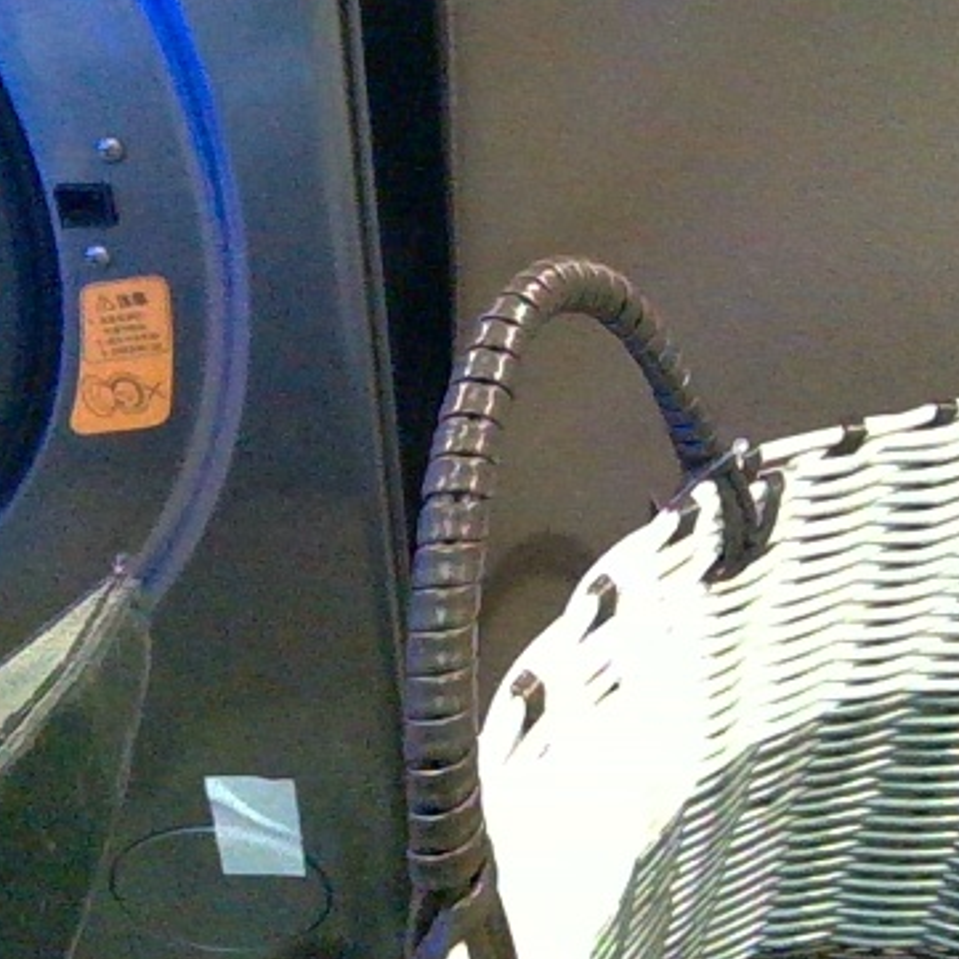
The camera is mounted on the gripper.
Operator: After mirroring the image top-to-bottom, is the washing machine at pixel (1, 259) on the right or left side?
Robot: left
Operator: Which of the image's two halves, right or left, should you print if you want the part of the washing machine at pixel (1, 259) out of the print?
Robot: right
Operator: If a hook dragged the basket at pixel (763, 758) horizontally until it reached the nearer side edge of the picture, would it move left or right?
Robot: right
